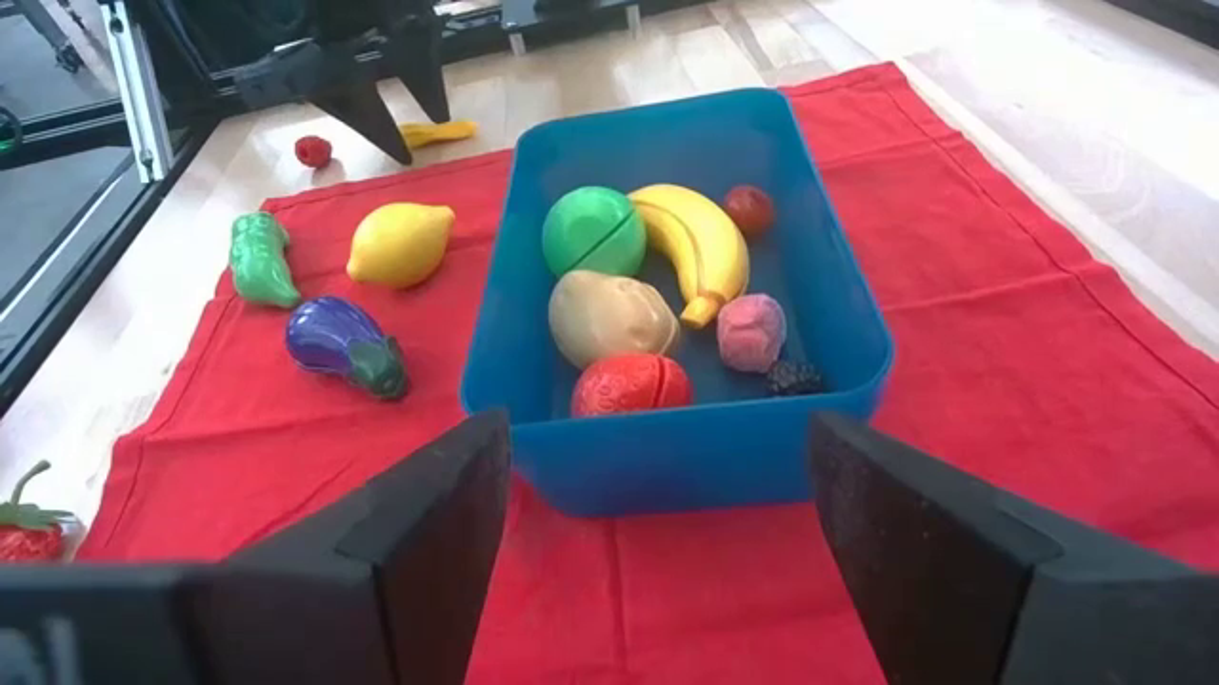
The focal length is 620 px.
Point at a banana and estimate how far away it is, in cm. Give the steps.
Position in the image: (696, 236)
Edges: (670, 258), (738, 229)
Size in pixels = sqrt((738 - 670)**2 + (258 - 229)**2) = 74 px
True size ~ 3.3 cm
Distance from the camera = focal length * true size / size in pixels = 620 * 3.3 / 74 = 27.6 cm
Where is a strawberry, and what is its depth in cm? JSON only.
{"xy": [31, 531], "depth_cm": 23.9}
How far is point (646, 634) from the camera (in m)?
0.19
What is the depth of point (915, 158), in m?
0.34
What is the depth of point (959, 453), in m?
0.21
